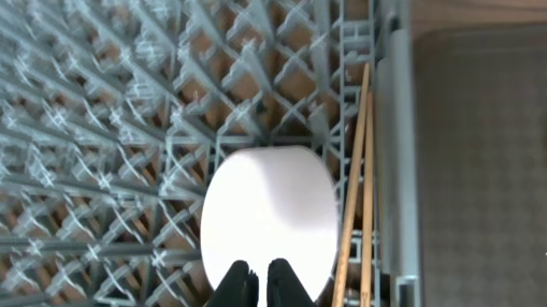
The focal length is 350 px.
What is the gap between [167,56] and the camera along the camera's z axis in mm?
365

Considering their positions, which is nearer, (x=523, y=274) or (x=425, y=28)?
(x=523, y=274)

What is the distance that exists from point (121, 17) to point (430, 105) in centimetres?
33.7

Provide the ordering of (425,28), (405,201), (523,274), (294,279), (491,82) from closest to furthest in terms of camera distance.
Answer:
(294,279)
(405,201)
(523,274)
(491,82)
(425,28)

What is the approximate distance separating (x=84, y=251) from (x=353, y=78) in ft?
0.995

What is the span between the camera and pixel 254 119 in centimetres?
33.1

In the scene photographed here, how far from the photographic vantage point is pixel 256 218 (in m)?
0.226

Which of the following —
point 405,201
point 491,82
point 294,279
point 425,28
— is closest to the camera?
point 294,279

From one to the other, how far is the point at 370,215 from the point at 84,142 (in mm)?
295

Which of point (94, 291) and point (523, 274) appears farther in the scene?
point (94, 291)

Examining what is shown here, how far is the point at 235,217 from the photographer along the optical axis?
0.228 meters

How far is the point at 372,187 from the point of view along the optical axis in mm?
295

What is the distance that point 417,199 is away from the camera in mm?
209

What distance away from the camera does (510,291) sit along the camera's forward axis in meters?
0.270

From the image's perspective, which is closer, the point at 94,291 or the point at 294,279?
the point at 294,279

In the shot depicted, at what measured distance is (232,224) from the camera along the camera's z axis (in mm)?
228

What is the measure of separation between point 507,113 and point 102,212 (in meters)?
0.380

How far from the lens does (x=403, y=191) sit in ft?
0.693

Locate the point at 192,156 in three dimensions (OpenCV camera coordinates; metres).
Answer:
(-0.078, 0.003, 0.334)

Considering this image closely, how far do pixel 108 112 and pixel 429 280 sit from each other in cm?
34.3

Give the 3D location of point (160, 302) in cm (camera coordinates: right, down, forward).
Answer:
(-10.3, 13.6, 31.2)

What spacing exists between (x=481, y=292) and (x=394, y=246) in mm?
116

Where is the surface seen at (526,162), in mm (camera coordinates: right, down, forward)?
(202, 7, 289)
